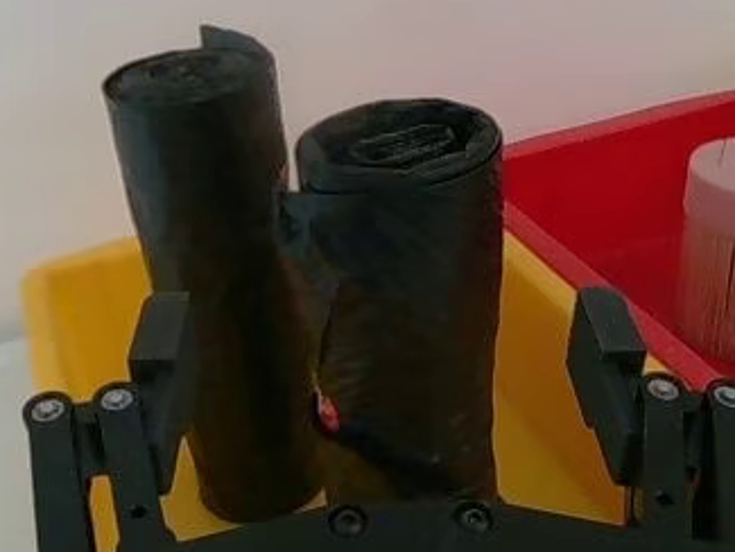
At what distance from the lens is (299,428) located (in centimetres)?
30.1

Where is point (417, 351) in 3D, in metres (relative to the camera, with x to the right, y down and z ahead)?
(0.011, 0.017, 0.202)

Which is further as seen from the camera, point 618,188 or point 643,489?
point 618,188

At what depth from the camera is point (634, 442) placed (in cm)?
14.8

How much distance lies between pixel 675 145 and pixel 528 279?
16.4cm

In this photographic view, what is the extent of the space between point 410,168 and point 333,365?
0.052 metres

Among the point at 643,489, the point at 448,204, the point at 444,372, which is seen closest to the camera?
the point at 643,489

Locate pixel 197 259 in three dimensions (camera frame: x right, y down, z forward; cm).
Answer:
(-4.8, -0.5, 25.5)

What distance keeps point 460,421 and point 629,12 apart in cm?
34.8

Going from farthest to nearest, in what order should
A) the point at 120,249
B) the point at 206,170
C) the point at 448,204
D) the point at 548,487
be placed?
the point at 120,249, the point at 548,487, the point at 206,170, the point at 448,204

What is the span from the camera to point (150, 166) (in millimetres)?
242

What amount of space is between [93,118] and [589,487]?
0.271 m

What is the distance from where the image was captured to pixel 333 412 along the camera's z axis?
0.715ft

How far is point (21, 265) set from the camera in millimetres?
434

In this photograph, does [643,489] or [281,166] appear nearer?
[643,489]

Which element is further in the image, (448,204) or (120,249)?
(120,249)

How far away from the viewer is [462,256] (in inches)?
7.63

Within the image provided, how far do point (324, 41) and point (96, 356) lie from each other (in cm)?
18.5

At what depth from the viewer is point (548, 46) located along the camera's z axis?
48.1 cm

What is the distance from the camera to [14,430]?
384mm

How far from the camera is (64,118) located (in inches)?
16.10

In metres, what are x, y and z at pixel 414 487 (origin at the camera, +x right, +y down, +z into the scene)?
(0.012, 0.053, 0.226)

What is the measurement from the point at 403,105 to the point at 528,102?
0.297m
